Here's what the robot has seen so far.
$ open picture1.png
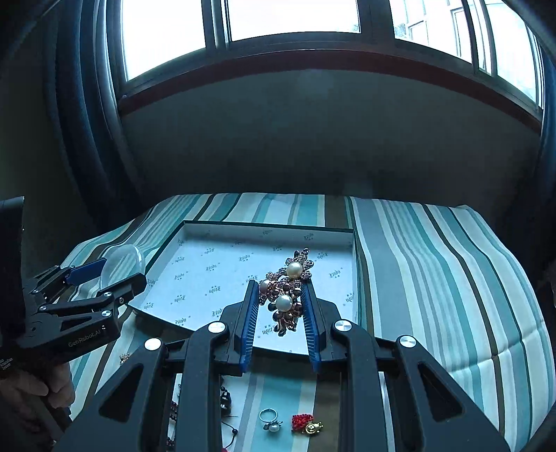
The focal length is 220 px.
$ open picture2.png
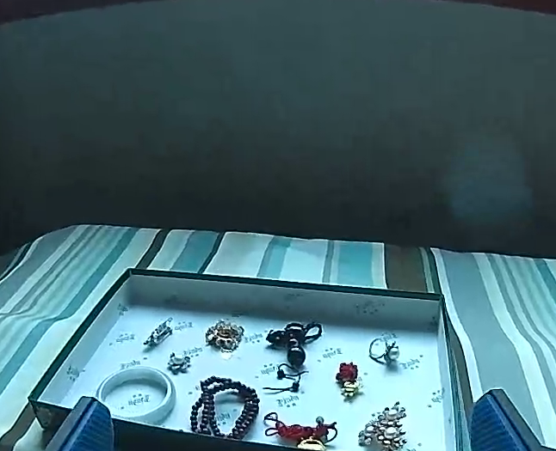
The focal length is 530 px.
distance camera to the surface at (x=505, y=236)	91cm
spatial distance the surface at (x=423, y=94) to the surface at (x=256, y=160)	31cm
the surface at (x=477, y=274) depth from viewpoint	63cm
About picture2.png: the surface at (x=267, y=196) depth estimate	95cm
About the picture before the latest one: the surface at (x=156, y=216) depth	54cm
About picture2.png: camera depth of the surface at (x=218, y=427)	39cm
